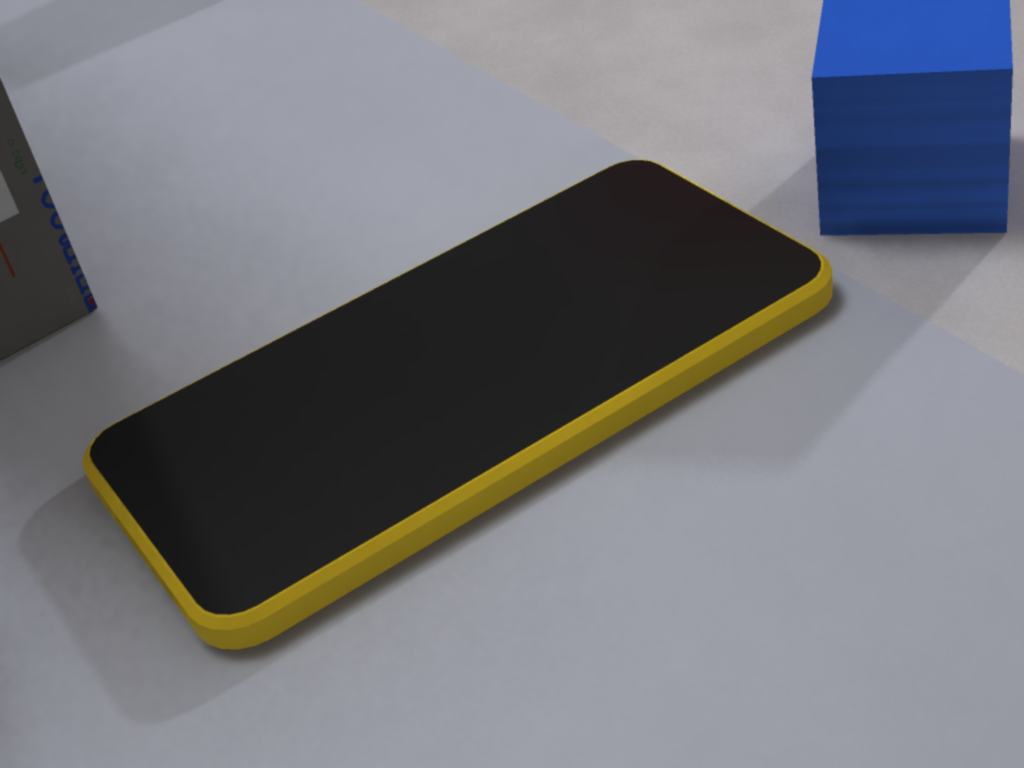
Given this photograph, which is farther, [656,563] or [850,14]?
[850,14]

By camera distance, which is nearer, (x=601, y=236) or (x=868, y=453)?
(x=868, y=453)

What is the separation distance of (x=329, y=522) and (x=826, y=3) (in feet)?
0.511

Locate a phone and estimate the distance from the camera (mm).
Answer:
(442, 394), 293 mm

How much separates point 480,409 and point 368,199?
0.100 m

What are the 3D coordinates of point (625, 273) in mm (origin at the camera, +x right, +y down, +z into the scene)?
(23, -23, 314)

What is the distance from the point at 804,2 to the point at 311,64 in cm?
13.8

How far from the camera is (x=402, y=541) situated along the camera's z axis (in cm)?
26.8

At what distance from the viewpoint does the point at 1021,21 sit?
38.3 cm

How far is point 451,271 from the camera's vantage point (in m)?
0.325

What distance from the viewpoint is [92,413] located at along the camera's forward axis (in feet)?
1.056

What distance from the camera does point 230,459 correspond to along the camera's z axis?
0.289 metres

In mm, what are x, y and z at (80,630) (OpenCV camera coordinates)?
(-77, 44, 272)

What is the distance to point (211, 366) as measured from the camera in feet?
1.075

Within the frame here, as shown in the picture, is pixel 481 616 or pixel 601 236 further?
pixel 601 236

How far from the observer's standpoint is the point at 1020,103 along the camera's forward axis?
35.4 centimetres

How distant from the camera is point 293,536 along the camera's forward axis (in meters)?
0.269

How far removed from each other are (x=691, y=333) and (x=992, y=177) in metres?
0.072
